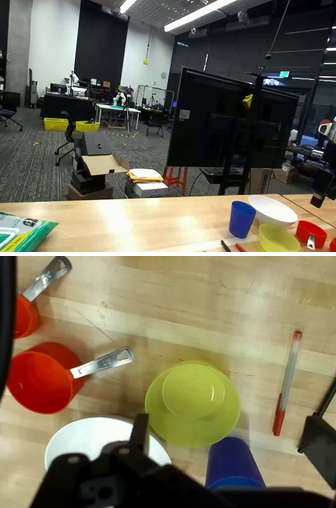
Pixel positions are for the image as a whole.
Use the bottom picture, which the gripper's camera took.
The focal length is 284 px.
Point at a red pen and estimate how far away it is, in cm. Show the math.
Pixel: (288, 380)
Edge pixels: (275, 436), (298, 330)
Apparent span = √((298 − 275)² + (436 − 330)²) = 108 px
Physical span ≈ 15.3 cm
Distance from the camera = focal length × physical span / apparent span = 284 × 15.3 / 108 = 40.2 cm
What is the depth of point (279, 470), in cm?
44.5
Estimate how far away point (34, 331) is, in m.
0.374
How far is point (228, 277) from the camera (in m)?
0.331
